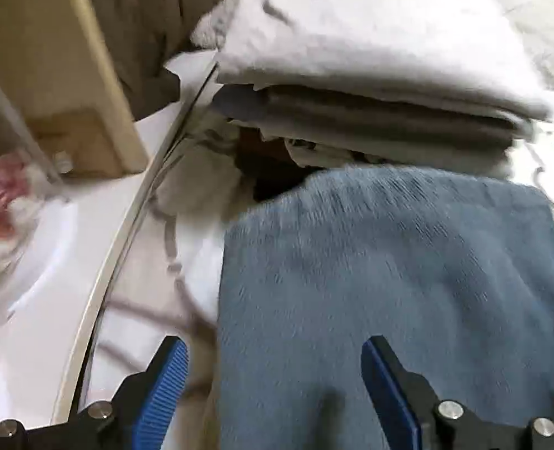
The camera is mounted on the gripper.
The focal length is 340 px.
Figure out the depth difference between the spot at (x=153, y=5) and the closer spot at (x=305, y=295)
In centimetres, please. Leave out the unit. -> 16.9
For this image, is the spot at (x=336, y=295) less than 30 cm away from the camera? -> yes
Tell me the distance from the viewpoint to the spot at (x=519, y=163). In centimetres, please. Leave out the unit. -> 41.3
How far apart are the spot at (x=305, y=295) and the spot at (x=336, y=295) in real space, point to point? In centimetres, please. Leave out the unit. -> 1.5
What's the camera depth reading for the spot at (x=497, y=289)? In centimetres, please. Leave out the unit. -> 15.3
